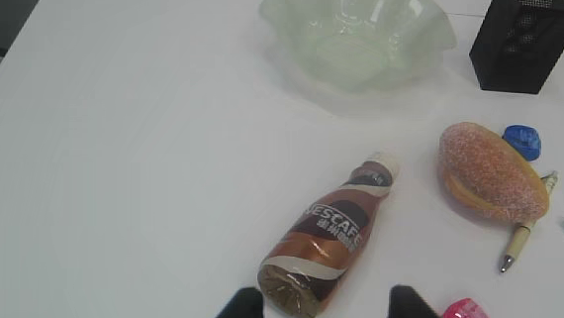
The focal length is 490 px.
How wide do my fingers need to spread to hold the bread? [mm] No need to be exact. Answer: 64 mm
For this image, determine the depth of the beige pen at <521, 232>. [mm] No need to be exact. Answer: 437 mm
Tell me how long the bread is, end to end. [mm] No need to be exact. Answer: 107 mm
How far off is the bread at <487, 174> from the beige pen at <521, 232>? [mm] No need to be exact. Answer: 65 mm
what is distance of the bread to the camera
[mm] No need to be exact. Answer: 418 mm
